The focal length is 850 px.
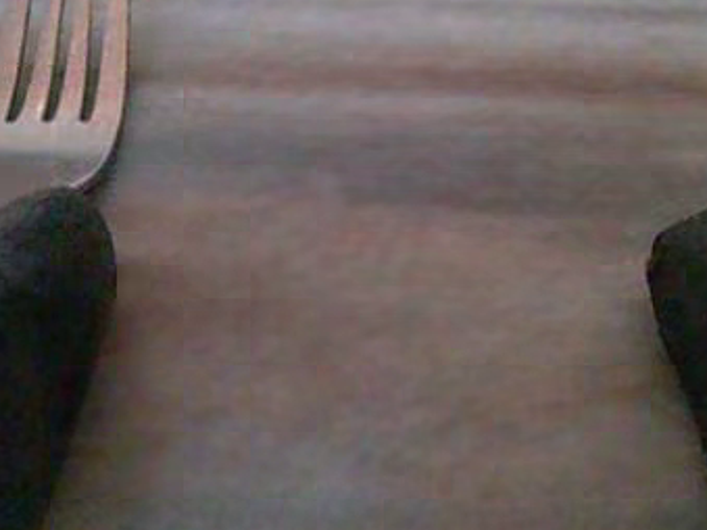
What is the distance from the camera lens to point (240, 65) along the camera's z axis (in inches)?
5.37

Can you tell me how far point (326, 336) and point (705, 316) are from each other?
0.043 metres

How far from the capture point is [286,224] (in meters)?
0.116

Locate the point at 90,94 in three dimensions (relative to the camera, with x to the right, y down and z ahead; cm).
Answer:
(-4.3, -2.8, 13.4)

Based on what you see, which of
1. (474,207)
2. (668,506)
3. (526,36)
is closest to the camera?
(668,506)

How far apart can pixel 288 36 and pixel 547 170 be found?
5.0 centimetres

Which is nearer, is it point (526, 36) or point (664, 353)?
point (664, 353)

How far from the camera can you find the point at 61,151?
0.125 meters

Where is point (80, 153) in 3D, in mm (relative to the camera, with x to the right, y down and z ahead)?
(-41, -17, 125)

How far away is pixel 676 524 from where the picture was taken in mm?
93

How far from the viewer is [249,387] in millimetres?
101

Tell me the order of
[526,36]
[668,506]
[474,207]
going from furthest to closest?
1. [526,36]
2. [474,207]
3. [668,506]

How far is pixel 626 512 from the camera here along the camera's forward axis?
9.3cm

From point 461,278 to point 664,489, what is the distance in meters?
0.034

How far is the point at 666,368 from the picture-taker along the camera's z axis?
104 mm

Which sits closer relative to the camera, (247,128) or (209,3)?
(247,128)

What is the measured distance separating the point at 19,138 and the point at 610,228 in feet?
0.291

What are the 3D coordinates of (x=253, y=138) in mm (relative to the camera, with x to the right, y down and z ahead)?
(-15, -19, 126)

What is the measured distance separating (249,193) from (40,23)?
0.059 meters

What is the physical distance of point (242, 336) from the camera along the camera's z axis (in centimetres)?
10.6

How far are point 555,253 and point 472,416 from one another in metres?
0.028

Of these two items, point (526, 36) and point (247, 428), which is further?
point (526, 36)

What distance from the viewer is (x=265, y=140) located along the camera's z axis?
0.125 m
